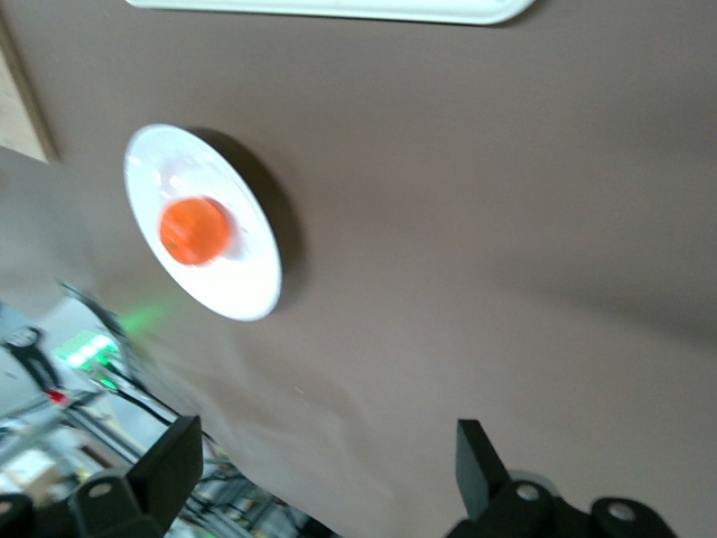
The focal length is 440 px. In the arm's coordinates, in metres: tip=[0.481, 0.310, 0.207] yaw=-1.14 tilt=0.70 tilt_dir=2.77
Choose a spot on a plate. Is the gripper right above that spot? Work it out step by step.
Plate: at (243, 283)
Where the gripper would land: (491, 219)
Gap right in the image ≈ -0.257 m
Gap up in the image ≈ -0.140 m
Image right, in the arm's axes = (cos(yaw), sin(yaw)) = (cos(-1.14), sin(-1.14)) = (0.418, -0.909)
Image up, in the arm's axes = (-sin(yaw), cos(yaw)) = (0.909, 0.418)
Move = gap right × image right + gap up × image up = -0.257 × (0.418, -0.909) + (-0.140) × (0.909, 0.418) = (-0.235, 0.175) m
New position = tip + move = (0.481, 0.310) + (-0.235, 0.175) = (0.246, 0.485) m
Length of the move = √((-0.235)² + 0.175²) = 0.293 m
Lined up (within 0.02 m)? 0.293 ≥ 0.02, so no
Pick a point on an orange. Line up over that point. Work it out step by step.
Orange: at (194, 230)
Where the gripper would land: (491, 219)
Gap right in the image ≈ -0.275 m
Gap up in the image ≈ -0.062 m
Image right, in the arm's axes = (cos(yaw), sin(yaw)) = (cos(-1.14), sin(-1.14)) = (0.418, -0.909)
Image up, in the arm's axes = (-sin(yaw), cos(yaw)) = (0.909, 0.418)
Move = gap right × image right + gap up × image up = -0.275 × (0.418, -0.909) + (-0.062) × (0.909, 0.418) = (-0.171, 0.224) m
New position = tip + move = (0.481, 0.310) + (-0.171, 0.224) = (0.310, 0.534) m
Length of the move = √((-0.171)² + 0.224²) = 0.282 m
Lined up already (within 0.02 m)? 0.282 ≥ 0.02, so no
